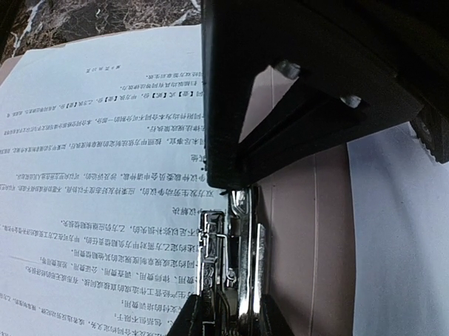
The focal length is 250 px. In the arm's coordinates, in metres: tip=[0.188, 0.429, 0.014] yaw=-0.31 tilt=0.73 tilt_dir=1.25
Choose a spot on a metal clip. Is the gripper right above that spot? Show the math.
Metal clip: at (232, 256)
Spot straight below the gripper: (230, 302)
Error right in the image ≈ 0.001 m
Error up in the image ≈ 0.021 m
Image right, in the arm's axes = (cos(yaw), sin(yaw)) = (cos(-0.31), sin(-0.31)) = (0.952, -0.305)
Image up, in the arm's axes = (-sin(yaw), cos(yaw)) = (0.305, 0.952)
Move = error right × image right + error up × image up = 0.001 × (0.952, -0.305) + 0.021 × (0.305, 0.952) = (0.007, 0.020) m
Target = tip + move = (0.188, 0.429) + (0.007, 0.020) = (0.195, 0.449) m
Length of the move = √(0.007² + 0.020²) = 0.021 m
Lined up (within 0.02 m)? 0.021 ≥ 0.02, so no
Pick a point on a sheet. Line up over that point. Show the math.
Sheet: at (104, 188)
Spot straight below the gripper: (230, 302)
Error right in the image ≈ -0.063 m
Error up in the image ≈ 0.051 m
Image right, in the arm's axes = (cos(yaw), sin(yaw)) = (cos(-0.31), sin(-0.31)) = (0.952, -0.305)
Image up, in the arm's axes = (-sin(yaw), cos(yaw)) = (0.305, 0.952)
Move = error right × image right + error up × image up = -0.063 × (0.952, -0.305) + 0.051 × (0.305, 0.952) = (-0.044, 0.068) m
Target = tip + move = (0.188, 0.429) + (-0.044, 0.068) = (0.144, 0.497) m
Length of the move = √((-0.044)² + 0.068²) = 0.081 m
Lined up to begin with (within 0.02 m)? 0.081 ≥ 0.02, so no
